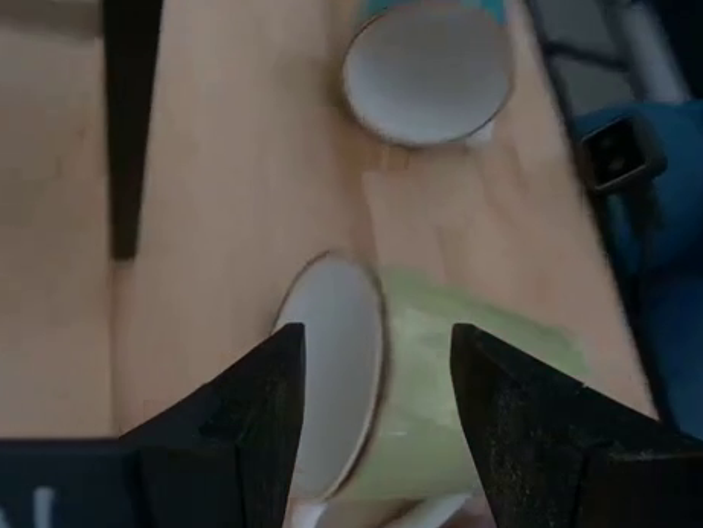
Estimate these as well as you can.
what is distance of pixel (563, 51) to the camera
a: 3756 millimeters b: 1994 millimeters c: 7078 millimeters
b
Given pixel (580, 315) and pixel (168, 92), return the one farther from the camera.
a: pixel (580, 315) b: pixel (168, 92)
a
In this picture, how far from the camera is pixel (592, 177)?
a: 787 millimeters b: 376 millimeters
b
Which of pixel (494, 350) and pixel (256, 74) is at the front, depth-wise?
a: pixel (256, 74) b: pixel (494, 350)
b
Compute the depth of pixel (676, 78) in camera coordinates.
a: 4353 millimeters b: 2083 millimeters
b
